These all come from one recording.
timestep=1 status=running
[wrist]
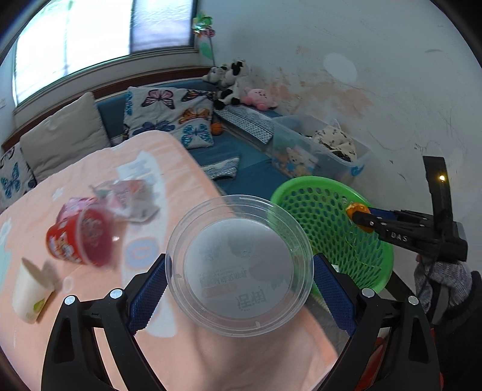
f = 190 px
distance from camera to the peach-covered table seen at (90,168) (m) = 0.35
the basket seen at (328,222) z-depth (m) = 0.43
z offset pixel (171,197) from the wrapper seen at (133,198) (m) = 0.06
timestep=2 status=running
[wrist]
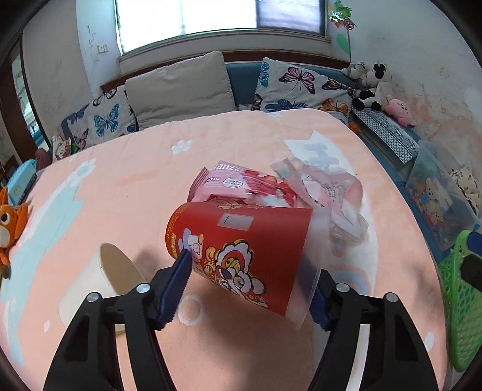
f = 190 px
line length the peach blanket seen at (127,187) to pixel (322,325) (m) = 0.29
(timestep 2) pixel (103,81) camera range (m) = 0.96
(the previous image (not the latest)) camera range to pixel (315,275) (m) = 0.11
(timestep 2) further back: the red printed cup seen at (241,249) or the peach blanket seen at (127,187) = peach blanket
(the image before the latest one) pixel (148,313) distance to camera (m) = 0.07
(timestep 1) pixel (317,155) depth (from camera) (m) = 0.68
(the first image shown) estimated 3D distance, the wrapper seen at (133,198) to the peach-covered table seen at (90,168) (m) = 0.25
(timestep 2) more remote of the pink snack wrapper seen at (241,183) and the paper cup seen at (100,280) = pink snack wrapper
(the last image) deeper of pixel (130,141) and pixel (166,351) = pixel (130,141)
